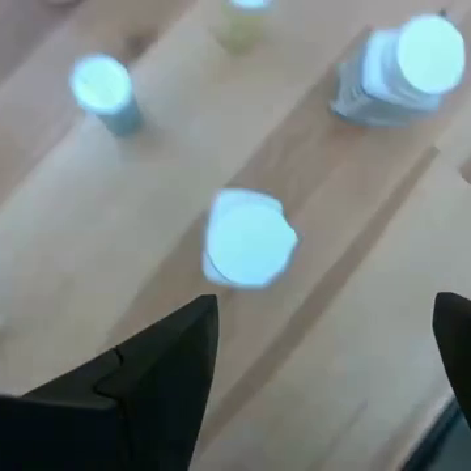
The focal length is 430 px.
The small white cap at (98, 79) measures 2.5cm across.
